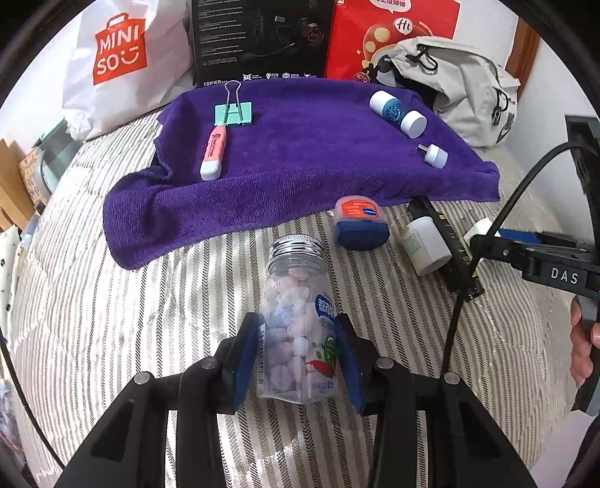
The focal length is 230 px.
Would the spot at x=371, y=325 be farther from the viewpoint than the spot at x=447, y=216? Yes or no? No
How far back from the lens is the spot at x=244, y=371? Approximately 8 cm
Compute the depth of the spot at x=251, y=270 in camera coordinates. Approximately 14 cm
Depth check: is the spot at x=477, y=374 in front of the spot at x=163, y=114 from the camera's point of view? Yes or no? Yes
